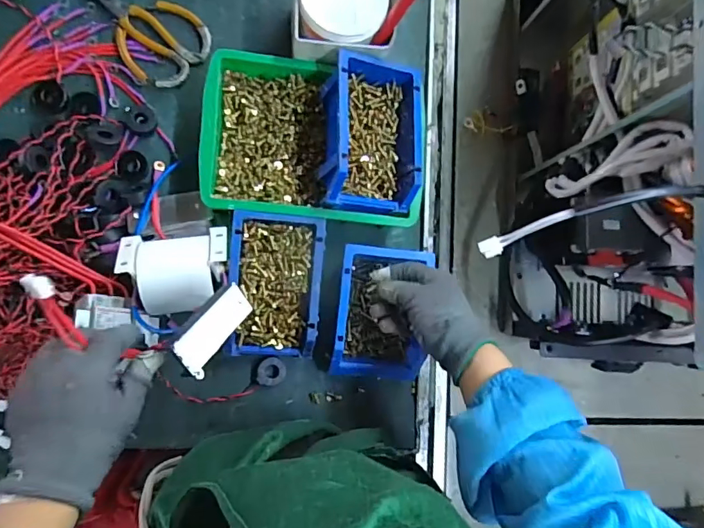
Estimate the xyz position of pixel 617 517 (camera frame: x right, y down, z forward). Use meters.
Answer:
(0.175, 0.167, 0.313)

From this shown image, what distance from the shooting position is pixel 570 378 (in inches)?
25.27

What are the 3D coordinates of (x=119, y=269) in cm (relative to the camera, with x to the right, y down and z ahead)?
(-23.2, 0.5, 47.4)

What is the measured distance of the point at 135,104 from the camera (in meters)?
0.580

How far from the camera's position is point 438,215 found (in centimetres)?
65.2

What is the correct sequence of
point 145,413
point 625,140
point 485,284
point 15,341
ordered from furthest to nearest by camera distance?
point 485,284 → point 145,413 → point 15,341 → point 625,140

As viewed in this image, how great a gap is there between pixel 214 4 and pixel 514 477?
625mm

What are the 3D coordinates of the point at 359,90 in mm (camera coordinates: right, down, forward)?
(8, -199, 546)

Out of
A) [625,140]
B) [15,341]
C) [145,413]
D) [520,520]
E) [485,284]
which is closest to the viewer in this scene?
[520,520]

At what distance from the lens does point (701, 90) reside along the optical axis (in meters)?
0.347

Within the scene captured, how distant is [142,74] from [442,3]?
16.35 inches

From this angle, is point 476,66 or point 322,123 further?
point 476,66

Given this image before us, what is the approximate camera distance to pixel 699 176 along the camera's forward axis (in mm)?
347

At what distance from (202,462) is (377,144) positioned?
38.4 cm

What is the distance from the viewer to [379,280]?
1.711 feet

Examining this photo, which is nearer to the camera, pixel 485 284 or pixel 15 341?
pixel 15 341

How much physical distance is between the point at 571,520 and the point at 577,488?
0.023 metres

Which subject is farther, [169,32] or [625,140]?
[169,32]

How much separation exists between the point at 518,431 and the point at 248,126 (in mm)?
431

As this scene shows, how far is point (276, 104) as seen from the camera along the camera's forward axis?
570 mm

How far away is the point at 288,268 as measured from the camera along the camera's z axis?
54.3 cm

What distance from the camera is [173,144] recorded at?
58.7cm

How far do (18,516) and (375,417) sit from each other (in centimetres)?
37.9
